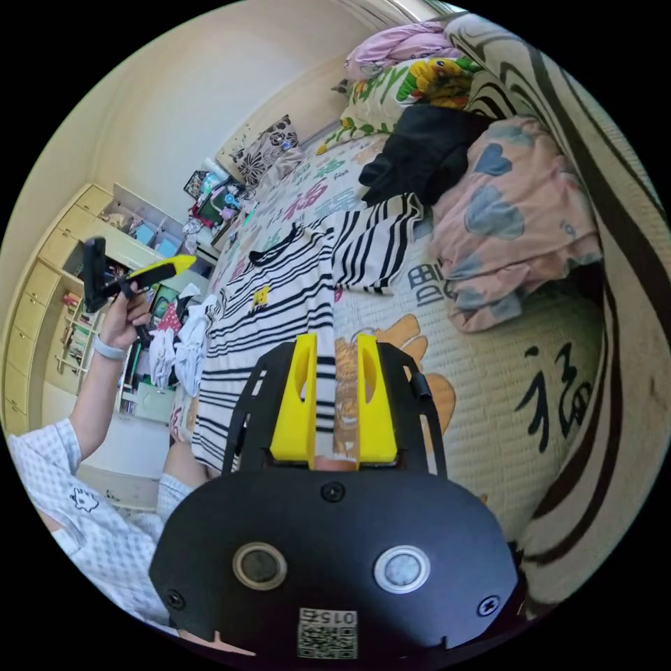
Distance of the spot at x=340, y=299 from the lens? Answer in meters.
Around 0.303m.
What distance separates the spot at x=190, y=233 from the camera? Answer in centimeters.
149.8cm or so.
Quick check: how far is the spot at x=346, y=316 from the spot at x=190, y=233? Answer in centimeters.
Looks like 221.6cm.
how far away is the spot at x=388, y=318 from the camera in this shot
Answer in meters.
Somewhere near 0.245m.
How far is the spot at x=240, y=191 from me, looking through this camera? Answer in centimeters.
Roughly 138.7cm from the viewpoint.
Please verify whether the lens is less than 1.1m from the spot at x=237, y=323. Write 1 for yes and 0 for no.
1
